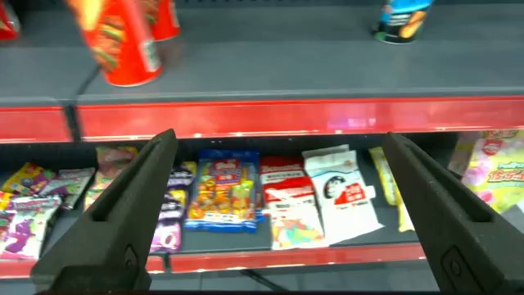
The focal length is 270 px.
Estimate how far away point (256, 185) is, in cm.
69.0
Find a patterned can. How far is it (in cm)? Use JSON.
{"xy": [404, 12], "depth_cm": 36.5}
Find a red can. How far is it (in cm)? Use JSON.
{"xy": [110, 19], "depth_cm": 26.5}
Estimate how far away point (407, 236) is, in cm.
63.0
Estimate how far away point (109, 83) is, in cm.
32.1
